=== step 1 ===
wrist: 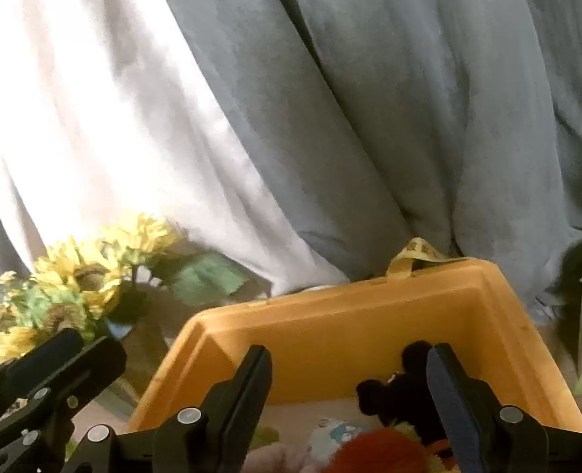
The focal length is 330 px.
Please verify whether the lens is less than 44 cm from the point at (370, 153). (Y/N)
Y
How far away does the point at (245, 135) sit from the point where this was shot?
Maybe 38.7 cm.
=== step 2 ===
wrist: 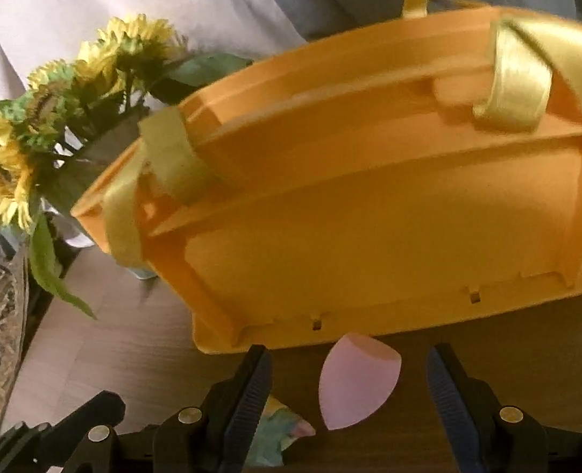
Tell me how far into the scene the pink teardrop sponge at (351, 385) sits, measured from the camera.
Roughly 14.3 cm from the viewpoint.
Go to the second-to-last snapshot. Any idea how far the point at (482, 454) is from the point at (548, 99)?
About 26.9 cm, straight-line.
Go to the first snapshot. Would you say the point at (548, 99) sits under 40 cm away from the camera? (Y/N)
Y
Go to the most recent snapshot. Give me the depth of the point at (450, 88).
The depth is 8.5 cm.
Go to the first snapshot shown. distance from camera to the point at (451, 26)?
Looks like 20.0 cm.
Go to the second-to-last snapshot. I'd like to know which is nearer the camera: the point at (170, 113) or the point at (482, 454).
The point at (482, 454) is the nearer one.
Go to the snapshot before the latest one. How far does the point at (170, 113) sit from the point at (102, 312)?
I'd say 21.9 cm.
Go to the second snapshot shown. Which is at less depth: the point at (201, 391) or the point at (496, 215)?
Looks like the point at (496, 215).
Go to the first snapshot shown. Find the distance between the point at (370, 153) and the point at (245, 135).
I'd say 16.6 cm.
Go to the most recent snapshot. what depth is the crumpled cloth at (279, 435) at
14.1 cm or so.
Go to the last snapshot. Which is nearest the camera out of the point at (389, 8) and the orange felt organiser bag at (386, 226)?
Going with the orange felt organiser bag at (386, 226).
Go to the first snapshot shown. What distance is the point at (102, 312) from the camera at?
About 24.5 cm from the camera.
